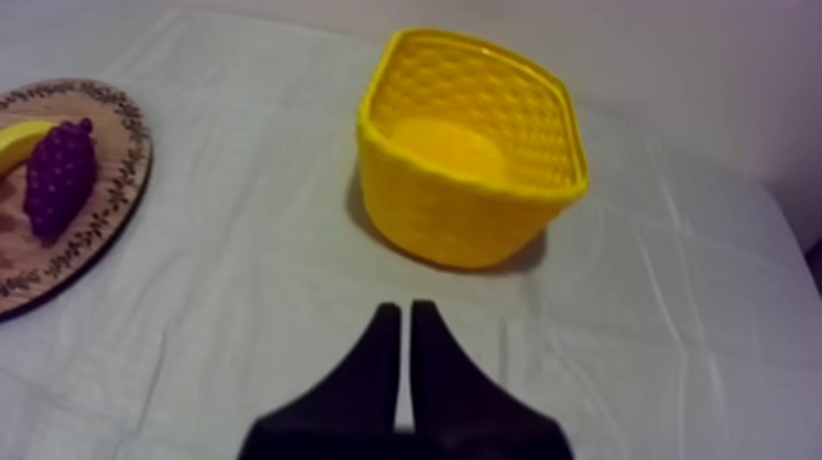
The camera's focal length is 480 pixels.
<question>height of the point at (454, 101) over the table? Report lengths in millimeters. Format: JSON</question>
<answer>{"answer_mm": 31}</answer>
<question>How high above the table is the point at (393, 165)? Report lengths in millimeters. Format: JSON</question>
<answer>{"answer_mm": 93}</answer>
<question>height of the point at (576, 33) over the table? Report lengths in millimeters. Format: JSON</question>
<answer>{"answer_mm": 93}</answer>
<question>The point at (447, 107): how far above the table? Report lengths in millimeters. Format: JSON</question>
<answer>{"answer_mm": 22}</answer>
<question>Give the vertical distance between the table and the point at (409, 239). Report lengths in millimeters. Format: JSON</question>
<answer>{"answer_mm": 23}</answer>
